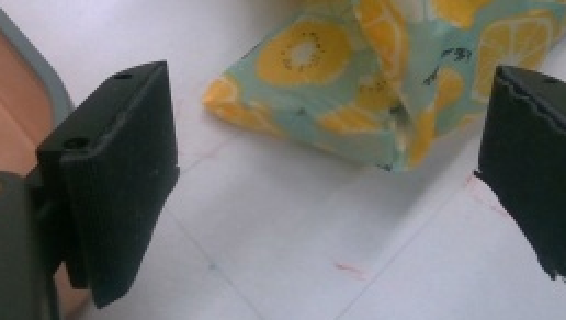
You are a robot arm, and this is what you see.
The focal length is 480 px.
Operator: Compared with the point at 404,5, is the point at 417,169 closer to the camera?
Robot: No.
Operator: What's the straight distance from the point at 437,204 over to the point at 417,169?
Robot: Roughly 0.019 m.
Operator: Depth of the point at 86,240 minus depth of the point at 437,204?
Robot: Roughly -0.140 m.
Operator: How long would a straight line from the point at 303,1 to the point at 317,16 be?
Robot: Roughly 0.043 m.
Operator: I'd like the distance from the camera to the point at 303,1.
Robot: Roughly 0.273 m.
